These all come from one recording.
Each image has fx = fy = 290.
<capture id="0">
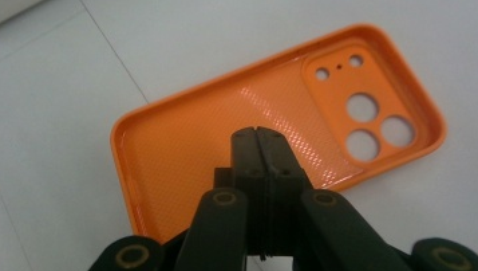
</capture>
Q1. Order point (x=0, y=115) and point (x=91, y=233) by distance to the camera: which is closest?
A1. point (x=91, y=233)

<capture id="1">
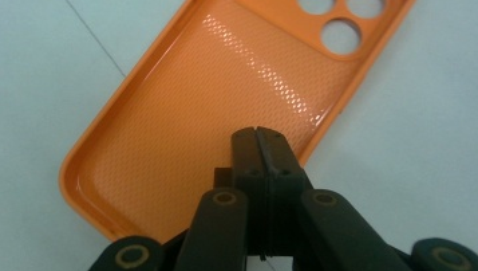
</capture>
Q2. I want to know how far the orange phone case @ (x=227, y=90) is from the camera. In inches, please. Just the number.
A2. 5

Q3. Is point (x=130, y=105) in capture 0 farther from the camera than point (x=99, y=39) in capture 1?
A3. yes

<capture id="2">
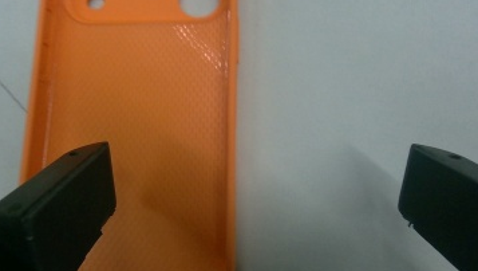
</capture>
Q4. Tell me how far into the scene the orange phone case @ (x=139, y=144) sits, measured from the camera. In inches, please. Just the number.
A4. 4

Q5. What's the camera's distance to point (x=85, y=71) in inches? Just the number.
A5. 5

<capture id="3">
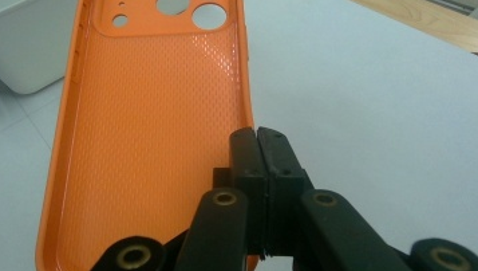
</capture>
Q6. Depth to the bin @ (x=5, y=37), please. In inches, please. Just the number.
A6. 10

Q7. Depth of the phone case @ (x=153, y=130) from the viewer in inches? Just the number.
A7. 6

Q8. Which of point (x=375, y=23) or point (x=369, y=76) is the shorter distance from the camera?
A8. point (x=369, y=76)

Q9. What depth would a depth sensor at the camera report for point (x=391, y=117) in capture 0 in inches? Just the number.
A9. 6

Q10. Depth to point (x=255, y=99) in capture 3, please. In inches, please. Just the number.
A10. 12

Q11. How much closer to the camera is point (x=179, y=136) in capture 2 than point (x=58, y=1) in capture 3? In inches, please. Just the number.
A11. 6

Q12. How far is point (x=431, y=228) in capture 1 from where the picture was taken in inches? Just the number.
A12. 4

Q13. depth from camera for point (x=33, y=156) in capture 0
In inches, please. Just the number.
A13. 6

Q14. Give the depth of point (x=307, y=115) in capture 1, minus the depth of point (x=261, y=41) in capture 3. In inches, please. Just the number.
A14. -9

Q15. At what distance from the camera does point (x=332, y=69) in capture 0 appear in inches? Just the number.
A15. 6

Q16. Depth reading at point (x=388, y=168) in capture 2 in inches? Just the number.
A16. 4

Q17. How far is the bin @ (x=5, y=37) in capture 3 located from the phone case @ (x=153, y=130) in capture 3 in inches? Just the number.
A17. 9

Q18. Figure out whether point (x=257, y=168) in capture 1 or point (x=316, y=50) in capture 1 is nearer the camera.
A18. point (x=257, y=168) in capture 1

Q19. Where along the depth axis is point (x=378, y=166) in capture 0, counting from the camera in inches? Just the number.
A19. 6

